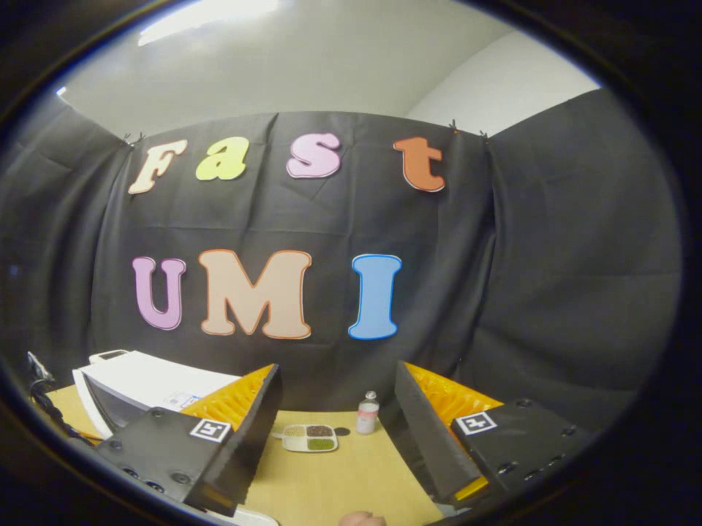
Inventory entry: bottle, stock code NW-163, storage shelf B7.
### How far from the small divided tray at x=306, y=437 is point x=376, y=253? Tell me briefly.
approx 70.4 cm

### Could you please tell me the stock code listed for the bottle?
NW-163

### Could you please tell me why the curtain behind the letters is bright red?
The curtain behind the letters is actually black, not bright red.

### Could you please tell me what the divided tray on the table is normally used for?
Keeping small items or foods separate.

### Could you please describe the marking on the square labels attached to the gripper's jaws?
The square labels have a black and white marker pattern on them.

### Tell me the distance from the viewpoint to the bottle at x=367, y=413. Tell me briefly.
I'd estimate 55.0 cm.

